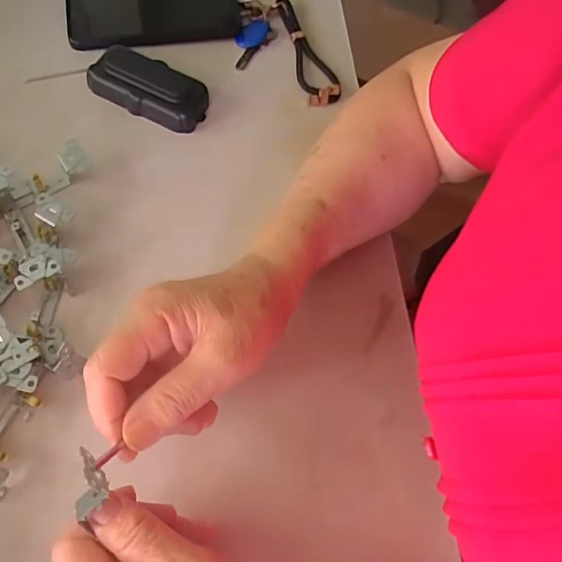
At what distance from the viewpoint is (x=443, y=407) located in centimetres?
26.2

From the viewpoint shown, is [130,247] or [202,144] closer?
[130,247]

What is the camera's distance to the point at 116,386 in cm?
23.0

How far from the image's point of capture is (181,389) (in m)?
0.238

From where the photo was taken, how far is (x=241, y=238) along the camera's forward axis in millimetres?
408

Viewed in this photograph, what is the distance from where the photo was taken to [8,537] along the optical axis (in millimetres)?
271

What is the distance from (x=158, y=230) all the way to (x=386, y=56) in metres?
1.454

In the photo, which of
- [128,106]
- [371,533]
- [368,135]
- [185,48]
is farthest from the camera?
[185,48]

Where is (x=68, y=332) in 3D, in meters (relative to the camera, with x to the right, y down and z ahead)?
(-0.156, 0.037, 0.332)

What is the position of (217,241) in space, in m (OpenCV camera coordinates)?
(-0.055, -0.033, 0.402)

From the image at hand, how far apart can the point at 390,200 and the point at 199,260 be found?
15.0 cm

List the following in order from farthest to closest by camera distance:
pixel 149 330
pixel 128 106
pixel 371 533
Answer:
pixel 128 106 → pixel 371 533 → pixel 149 330

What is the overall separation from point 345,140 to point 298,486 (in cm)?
23.7

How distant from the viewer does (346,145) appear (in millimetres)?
358

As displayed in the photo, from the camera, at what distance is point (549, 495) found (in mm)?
215

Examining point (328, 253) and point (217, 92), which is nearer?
point (328, 253)

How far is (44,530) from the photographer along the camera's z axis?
0.278 m

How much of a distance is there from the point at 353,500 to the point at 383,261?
0.175m

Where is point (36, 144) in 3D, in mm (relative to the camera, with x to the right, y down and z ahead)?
(-219, -123, 407)

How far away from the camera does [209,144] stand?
431 mm

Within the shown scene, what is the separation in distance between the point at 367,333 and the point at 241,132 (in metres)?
0.210

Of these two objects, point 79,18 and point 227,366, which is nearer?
point 227,366

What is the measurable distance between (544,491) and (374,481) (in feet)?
0.410
